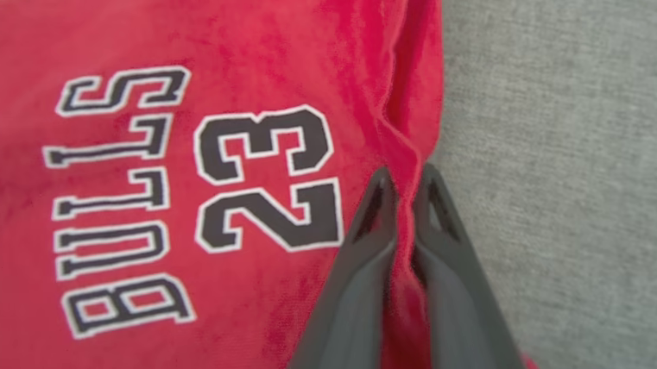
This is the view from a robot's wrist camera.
The camera depth at the point at [561, 17] is 10.3 centimeters.
The point at [600, 325] is at a depth of 8.9 centimeters.
The point at [627, 341] appears at a camera distance of 8.8 centimeters.
The 3D distance between the point at [264, 103] and the point at [561, 17] comes to 8.1 centimeters.
Looking at the point at [477, 323] and the point at [517, 79], the one further back is the point at [517, 79].
The range from the camera to the point at [264, 103] is 10.3 centimeters.
The distance separating the point at [158, 135] and the point at [627, 341] is roughly 11.5 centimeters.
